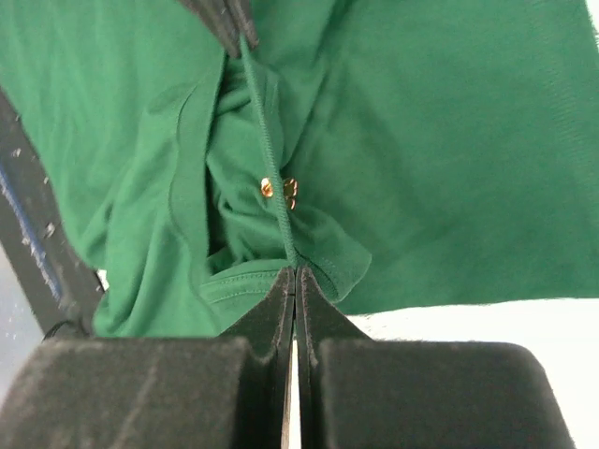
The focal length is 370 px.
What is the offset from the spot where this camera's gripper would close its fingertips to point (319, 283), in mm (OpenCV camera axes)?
(9, 3, 1)

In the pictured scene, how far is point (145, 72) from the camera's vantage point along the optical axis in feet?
0.957

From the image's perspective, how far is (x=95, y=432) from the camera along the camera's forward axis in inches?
1.15

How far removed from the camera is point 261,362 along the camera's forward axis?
42 millimetres

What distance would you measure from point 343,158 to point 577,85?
12.4cm

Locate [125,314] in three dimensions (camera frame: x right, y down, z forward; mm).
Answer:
(-131, 65, 276)

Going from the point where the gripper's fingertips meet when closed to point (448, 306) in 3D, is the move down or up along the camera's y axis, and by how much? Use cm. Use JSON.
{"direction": "down", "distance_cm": 2.8}

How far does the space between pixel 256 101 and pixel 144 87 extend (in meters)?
0.154

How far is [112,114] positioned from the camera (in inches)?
12.30

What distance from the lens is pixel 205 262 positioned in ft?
0.721

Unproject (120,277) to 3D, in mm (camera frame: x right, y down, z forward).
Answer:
(-129, 35, 264)

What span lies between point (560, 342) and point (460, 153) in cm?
11.7

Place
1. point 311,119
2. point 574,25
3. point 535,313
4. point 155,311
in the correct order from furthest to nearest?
point 155,311 > point 311,119 > point 535,313 > point 574,25

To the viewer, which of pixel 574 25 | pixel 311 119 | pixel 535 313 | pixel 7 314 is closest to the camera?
pixel 574 25

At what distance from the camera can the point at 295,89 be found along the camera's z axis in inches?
8.66

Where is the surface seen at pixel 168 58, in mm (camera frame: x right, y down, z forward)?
(-101, -131, 281)

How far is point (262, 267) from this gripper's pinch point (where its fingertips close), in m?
0.027

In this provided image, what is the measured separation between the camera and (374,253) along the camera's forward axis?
233 millimetres

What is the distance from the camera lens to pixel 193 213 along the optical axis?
8.59 inches

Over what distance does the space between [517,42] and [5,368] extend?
0.615 m

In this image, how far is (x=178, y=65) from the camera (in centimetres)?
27.8

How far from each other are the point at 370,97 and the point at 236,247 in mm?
119

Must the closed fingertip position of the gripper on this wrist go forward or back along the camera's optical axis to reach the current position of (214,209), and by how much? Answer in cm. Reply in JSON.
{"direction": "forward", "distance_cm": 6.7}

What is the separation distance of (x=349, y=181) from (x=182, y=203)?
4.06 inches

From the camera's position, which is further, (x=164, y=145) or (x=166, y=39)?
(x=166, y=39)

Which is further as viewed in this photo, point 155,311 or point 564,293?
point 155,311

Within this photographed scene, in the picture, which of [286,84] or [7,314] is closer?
[286,84]
